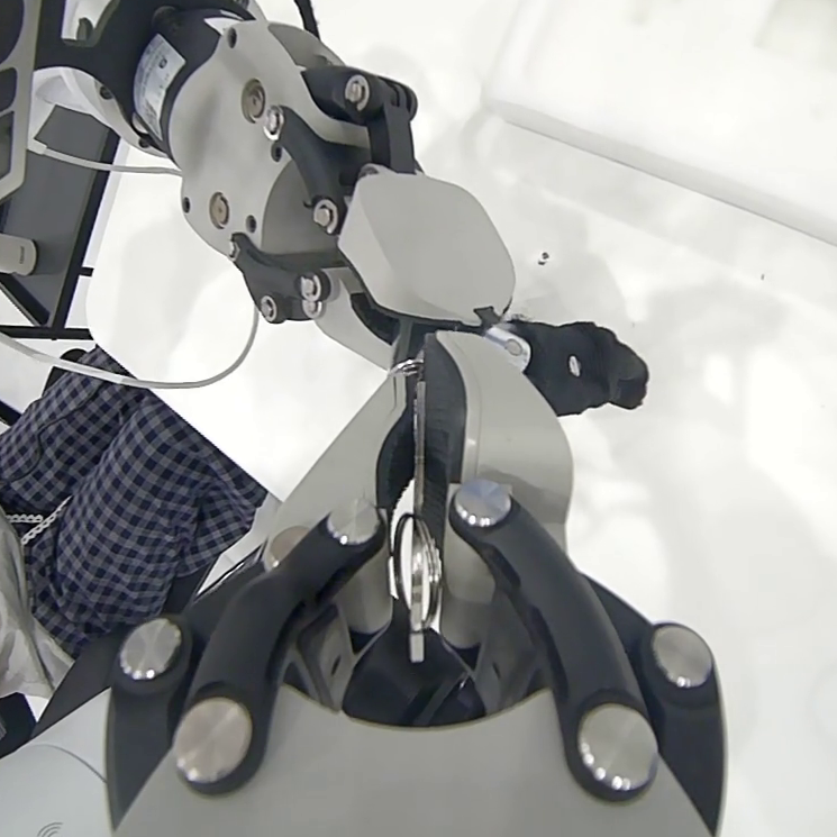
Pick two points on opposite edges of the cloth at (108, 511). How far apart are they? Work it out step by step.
Real size ≈ 31.3 cm
Opposite edges: (20, 419), (174, 580)
Apparent size = sqrt((174 - 20)^2 + (580 - 419)^2) = 223 px
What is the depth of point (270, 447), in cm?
49.7
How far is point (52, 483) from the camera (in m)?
0.740
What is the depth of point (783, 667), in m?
0.316
